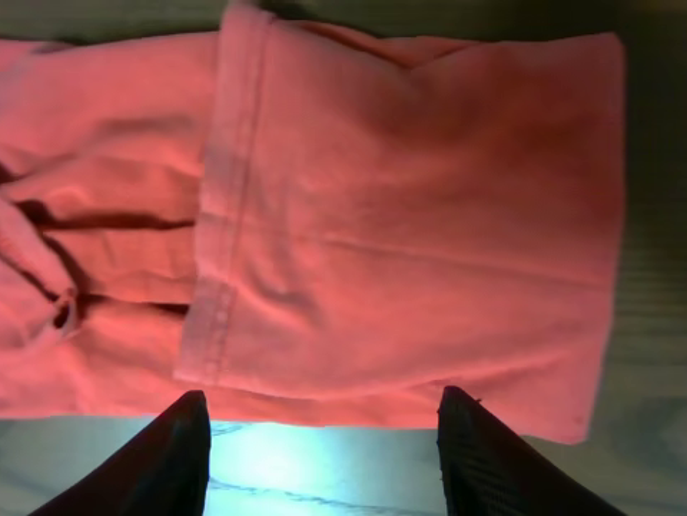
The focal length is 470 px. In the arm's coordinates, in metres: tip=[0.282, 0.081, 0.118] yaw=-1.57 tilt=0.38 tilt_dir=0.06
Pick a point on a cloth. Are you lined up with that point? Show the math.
Cloth: at (272, 212)
Where the gripper would land: (327, 317)
Offset right in the image ≈ -0.025 m
Offset up in the image ≈ 0.048 m
Image right, in the arm's axes = (cos(yaw), sin(yaw)) = (cos(-1.57), sin(-1.57)) = (0.001, -1.000)
Image up, in the arm's axes = (-sin(yaw), cos(yaw)) = (1.000, 0.001)
Move = offset right × image right + offset up × image up = -0.025 × (0.001, -1.000) + 0.048 × (1.000, 0.001) = (0.048, 0.025) m
Target = tip + move = (0.282, 0.081) + (0.048, 0.025) = (0.330, 0.106) m
Length of the move = √(0.048² + 0.025²) = 0.054 m
Lined up (within 0.02 m)? 0.054 ≥ 0.02, so no
